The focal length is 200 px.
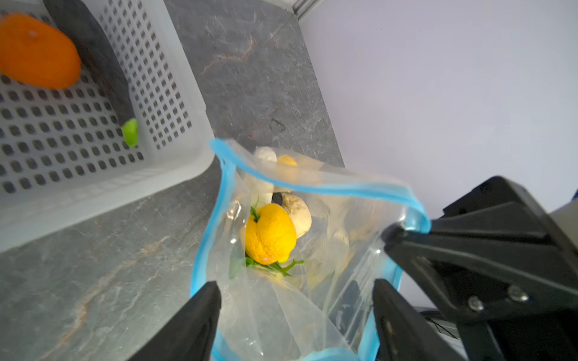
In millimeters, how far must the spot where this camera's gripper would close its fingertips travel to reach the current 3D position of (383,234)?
58

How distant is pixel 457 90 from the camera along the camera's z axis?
1.564ft

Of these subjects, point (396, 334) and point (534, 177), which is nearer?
point (396, 334)

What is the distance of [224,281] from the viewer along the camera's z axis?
0.292 metres

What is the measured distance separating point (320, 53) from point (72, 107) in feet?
1.932

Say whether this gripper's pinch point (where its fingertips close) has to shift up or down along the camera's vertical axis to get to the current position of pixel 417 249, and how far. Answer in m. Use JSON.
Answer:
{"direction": "up", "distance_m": 0.018}

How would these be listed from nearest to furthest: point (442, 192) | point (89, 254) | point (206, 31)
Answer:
1. point (89, 254)
2. point (206, 31)
3. point (442, 192)

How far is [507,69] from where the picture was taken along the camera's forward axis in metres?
0.424

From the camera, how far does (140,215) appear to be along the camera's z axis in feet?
0.831

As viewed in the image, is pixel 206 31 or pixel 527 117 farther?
pixel 527 117

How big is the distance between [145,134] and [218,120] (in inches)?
4.74

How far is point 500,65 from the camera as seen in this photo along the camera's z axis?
0.429 metres

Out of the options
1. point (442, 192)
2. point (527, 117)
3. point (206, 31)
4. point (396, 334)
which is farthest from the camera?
point (442, 192)

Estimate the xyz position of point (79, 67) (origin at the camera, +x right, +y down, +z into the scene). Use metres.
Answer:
(-0.224, -0.109, 0.214)

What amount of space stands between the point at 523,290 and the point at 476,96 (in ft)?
1.730

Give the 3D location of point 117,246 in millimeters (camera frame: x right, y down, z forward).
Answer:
(-201, 74, 233)

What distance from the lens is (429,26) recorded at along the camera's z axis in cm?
47.3

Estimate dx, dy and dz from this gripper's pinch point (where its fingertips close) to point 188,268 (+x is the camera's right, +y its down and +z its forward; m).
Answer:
(-0.142, 0.066, 0.186)

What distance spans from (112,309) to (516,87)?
2.498 ft

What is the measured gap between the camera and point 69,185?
211 millimetres

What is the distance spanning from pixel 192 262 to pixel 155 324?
72mm

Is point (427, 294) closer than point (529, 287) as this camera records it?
No

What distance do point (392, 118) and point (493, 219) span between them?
516mm

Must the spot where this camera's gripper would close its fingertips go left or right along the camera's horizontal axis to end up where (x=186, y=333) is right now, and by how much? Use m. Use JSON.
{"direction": "left", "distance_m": 0.034}

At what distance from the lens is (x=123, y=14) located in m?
0.222

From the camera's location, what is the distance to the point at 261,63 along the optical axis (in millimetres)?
455

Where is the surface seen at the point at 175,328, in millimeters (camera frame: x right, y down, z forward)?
(-38, 46, 66)
